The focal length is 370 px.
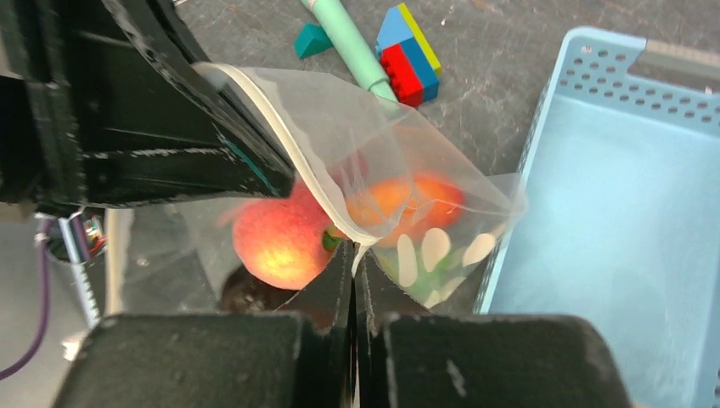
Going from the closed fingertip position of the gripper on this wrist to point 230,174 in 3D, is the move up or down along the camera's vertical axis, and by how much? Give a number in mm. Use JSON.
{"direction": "up", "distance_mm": 29}

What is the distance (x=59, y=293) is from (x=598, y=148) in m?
0.59

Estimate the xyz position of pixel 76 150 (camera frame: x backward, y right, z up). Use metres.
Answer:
(-0.114, -0.088, 0.017)

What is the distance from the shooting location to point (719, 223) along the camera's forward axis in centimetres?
34.0

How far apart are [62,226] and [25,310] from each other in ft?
0.31

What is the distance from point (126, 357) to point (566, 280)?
382mm

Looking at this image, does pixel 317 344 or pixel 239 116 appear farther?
pixel 239 116

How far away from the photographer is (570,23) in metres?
0.42

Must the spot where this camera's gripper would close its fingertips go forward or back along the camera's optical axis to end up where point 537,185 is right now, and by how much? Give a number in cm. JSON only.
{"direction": "forward", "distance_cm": 22.0}

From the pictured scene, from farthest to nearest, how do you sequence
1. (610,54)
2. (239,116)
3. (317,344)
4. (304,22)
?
(304,22), (610,54), (239,116), (317,344)

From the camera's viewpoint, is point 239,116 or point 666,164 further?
point 666,164

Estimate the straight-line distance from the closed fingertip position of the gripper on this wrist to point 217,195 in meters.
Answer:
0.06

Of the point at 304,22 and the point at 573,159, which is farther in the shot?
the point at 304,22

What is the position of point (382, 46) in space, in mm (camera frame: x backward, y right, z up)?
(-401, 27, 174)

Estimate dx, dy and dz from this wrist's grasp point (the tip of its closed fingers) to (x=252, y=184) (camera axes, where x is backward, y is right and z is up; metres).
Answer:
(-0.007, -0.043, 0.026)

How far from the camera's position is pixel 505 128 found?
0.39 metres

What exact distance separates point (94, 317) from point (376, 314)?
425 mm

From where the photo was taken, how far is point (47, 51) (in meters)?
0.10

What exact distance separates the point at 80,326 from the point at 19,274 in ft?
0.33

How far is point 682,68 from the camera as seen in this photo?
0.31 m

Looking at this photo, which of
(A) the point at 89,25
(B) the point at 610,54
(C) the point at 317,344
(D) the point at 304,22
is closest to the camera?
(C) the point at 317,344

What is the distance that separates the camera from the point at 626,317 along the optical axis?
12.88 inches

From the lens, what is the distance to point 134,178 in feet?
0.46

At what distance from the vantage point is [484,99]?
0.40m

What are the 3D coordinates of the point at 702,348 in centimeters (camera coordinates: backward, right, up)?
(-31.5, 29.7, -12.3)

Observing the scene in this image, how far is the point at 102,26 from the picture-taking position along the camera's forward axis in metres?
0.10
